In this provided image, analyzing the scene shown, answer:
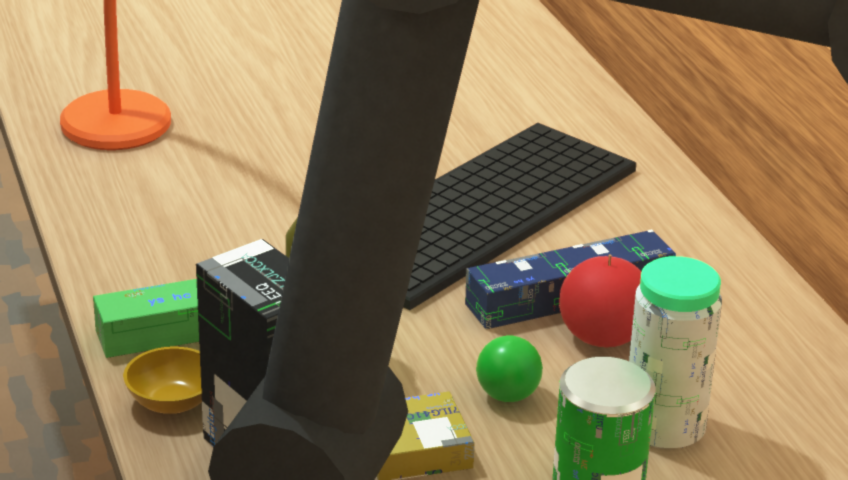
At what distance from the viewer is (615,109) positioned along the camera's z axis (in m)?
2.106

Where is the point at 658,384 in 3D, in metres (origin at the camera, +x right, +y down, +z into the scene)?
(0.190, 0.117, 1.544)

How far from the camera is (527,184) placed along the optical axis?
1.923 metres

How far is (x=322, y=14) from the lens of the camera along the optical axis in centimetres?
230.2

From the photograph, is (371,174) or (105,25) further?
(105,25)

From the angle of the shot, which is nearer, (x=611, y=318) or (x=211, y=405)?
(x=211, y=405)

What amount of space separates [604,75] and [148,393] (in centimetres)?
77.6

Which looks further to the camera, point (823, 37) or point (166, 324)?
point (166, 324)

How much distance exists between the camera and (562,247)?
185.3 centimetres

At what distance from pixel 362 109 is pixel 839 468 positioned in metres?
0.608

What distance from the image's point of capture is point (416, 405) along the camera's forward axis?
62.18 inches

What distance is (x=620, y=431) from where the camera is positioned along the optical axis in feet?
4.769

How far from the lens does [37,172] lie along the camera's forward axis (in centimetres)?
195.4

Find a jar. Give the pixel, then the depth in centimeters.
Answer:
(677,345), 152.1 centimeters

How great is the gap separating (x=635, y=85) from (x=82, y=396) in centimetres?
88.8

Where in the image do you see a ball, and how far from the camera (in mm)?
(509,368), 1598 mm

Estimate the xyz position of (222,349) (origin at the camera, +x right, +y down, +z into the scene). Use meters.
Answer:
(-0.158, 0.086, 1.500)

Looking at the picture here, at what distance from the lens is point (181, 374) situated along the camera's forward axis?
1641 mm

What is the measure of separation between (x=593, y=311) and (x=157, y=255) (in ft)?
1.427
